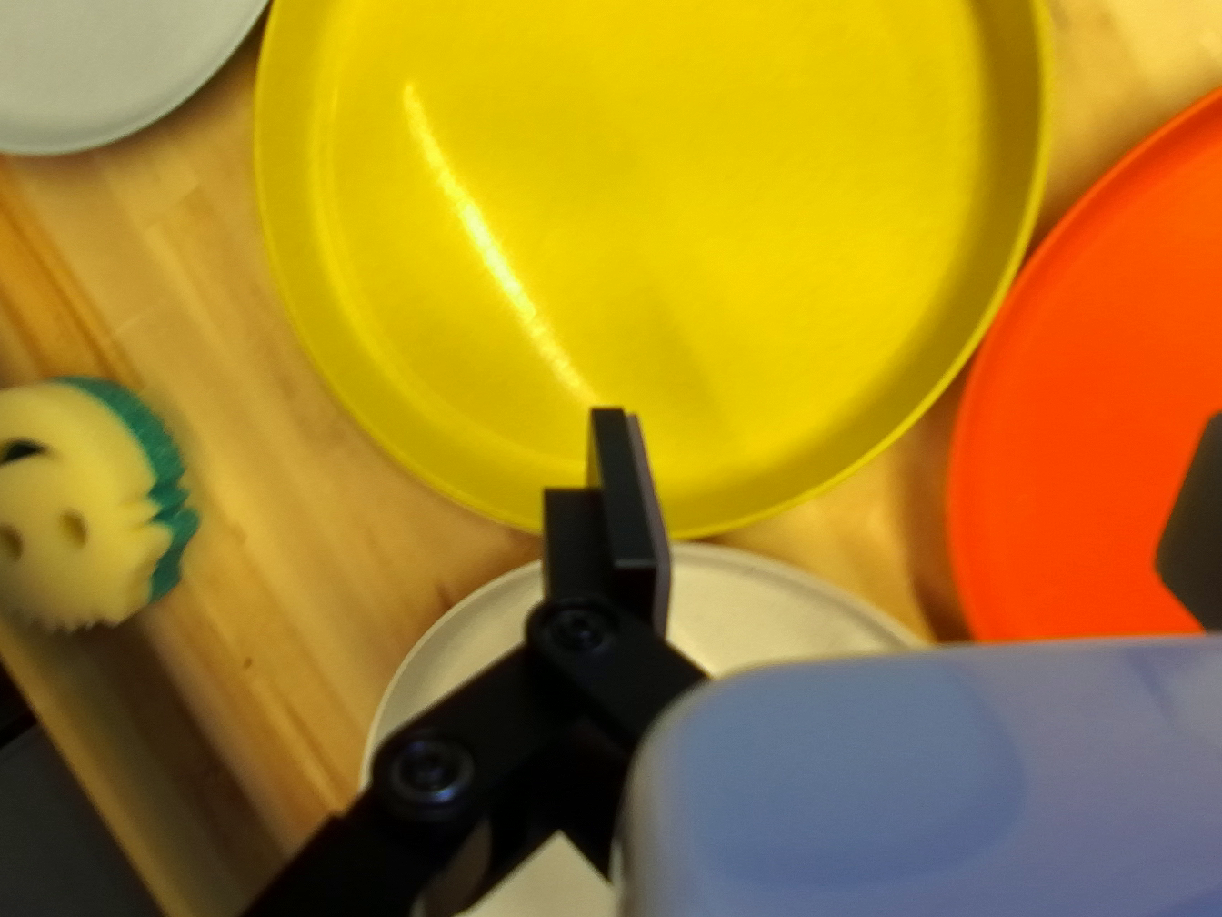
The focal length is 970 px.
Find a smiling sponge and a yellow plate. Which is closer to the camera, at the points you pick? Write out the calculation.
Smiling sponge: at (67, 519), depth ≈ 38.8 cm
Yellow plate: at (649, 154), depth ≈ 32.3 cm
Depths: 32.3 < 38.8
Closer: yellow plate
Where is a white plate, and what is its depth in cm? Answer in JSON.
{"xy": [31, 38], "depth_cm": 38.0}
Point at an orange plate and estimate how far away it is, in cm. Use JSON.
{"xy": [1195, 307], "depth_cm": 28.9}
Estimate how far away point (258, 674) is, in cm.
42.4
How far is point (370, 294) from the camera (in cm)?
36.1
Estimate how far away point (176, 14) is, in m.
0.360
